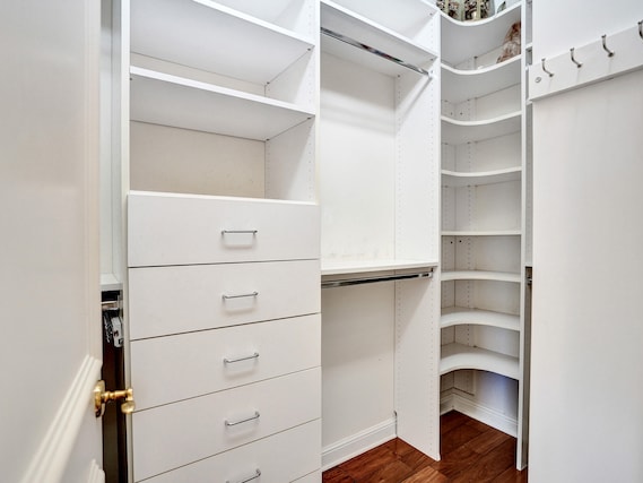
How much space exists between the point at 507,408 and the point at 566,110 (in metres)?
1.83

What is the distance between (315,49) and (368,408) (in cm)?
189

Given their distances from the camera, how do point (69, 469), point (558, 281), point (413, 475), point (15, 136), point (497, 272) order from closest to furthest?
point (15, 136) < point (69, 469) < point (558, 281) < point (413, 475) < point (497, 272)

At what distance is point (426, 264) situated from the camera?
5.71 feet

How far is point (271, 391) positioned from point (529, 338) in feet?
4.66

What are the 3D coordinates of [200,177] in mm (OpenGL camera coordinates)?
(-524, 278, -1410)

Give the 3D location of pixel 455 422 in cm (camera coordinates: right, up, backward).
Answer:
(89, -120, -225)

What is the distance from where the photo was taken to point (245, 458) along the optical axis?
113 centimetres

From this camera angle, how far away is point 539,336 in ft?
4.09

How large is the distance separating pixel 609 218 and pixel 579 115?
0.35m

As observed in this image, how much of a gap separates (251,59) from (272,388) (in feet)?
4.21

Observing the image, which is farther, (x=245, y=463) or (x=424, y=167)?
(x=424, y=167)

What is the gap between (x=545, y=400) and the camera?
1.23 m

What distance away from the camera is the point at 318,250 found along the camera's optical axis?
130 cm

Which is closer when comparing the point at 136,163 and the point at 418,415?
the point at 136,163

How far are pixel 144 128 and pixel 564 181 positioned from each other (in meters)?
1.55

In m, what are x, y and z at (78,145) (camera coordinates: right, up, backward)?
(-0.36, 0.14, -0.48)

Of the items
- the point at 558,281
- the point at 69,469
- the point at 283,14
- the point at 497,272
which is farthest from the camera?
the point at 497,272

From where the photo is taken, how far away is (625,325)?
1.04 m

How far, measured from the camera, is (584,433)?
1136mm

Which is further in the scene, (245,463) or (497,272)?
(497,272)

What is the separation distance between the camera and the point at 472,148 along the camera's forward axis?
7.60ft

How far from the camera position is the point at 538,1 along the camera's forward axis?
1.22 meters
